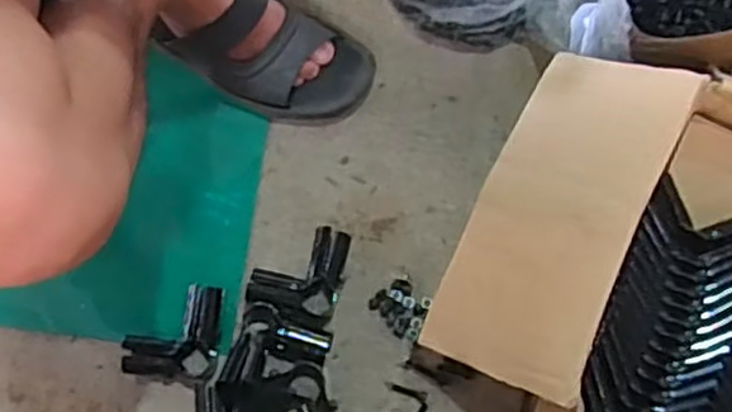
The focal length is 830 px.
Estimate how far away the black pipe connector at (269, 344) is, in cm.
73.5
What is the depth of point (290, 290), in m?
0.751
